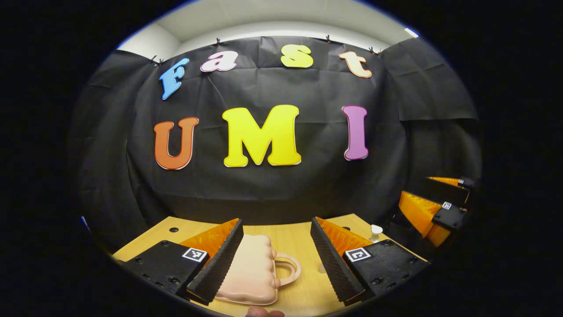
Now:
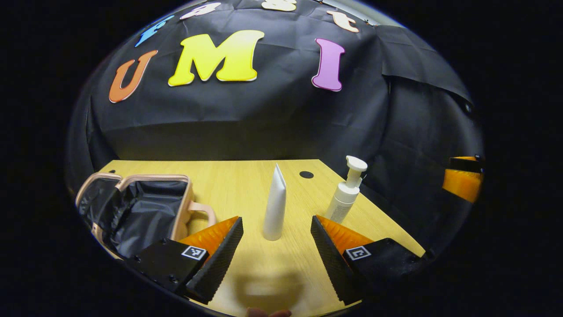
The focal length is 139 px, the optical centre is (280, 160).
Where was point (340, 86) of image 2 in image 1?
[367, 152]
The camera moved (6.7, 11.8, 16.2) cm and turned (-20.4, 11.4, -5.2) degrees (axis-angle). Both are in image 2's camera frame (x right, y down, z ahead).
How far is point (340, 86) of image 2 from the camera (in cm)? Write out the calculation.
Match in image 1: (367, 152)
Lens distortion: too large to triangulate
Estimated depth ≈ 47.9 cm
